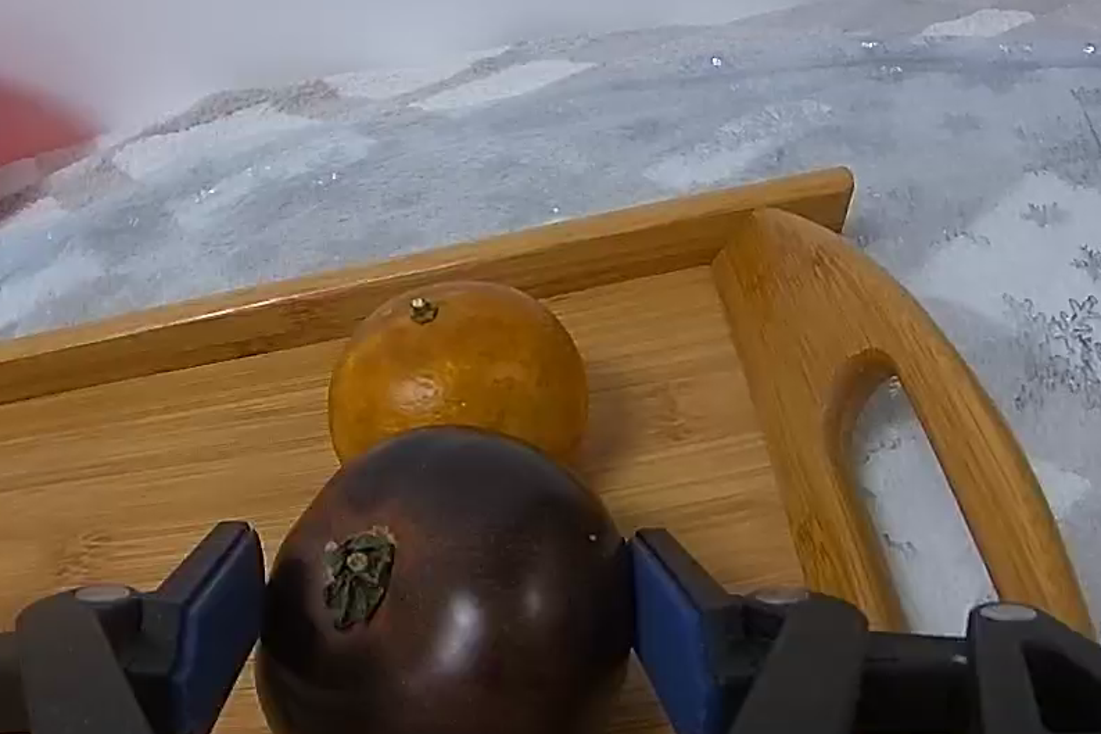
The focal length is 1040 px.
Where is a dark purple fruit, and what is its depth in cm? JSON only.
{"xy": [444, 647], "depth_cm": 11.5}
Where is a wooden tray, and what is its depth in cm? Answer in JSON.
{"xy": [737, 333], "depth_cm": 24.6}
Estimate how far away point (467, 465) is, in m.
0.133
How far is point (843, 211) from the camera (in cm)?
26.5
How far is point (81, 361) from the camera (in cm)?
30.2
